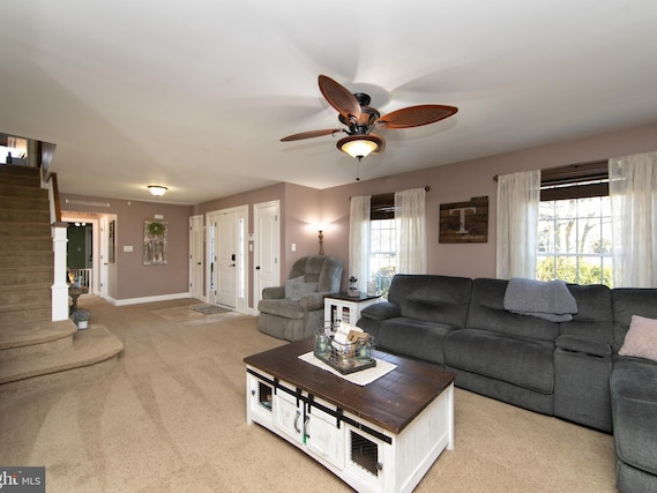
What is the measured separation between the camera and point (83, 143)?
3.31 meters

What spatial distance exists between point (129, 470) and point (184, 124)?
257cm

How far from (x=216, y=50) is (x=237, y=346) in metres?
3.28

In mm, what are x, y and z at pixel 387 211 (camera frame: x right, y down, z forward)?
(871, -508, 4513)

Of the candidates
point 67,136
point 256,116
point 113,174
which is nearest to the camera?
point 256,116

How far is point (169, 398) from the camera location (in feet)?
8.58

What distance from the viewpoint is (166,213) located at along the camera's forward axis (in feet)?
24.4

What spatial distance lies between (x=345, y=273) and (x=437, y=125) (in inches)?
114

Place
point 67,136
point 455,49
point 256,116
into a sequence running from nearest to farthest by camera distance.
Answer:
point 455,49
point 256,116
point 67,136

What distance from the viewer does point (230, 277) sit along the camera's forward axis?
6385 millimetres

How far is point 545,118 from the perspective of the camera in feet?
8.49

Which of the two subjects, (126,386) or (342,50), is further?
(126,386)

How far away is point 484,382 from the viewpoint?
2.61m

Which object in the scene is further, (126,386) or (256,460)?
(126,386)

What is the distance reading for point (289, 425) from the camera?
197 cm

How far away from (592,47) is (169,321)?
5.93 meters

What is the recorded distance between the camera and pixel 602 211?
3.02 m

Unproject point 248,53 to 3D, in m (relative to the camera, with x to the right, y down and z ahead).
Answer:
(-0.45, -1.10, 1.78)

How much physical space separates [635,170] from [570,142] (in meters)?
0.60

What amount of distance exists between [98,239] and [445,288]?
829 cm

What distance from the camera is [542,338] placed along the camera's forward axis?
8.87 ft

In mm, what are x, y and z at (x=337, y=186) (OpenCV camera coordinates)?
(166, -1036, 5322)

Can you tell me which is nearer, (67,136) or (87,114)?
(87,114)
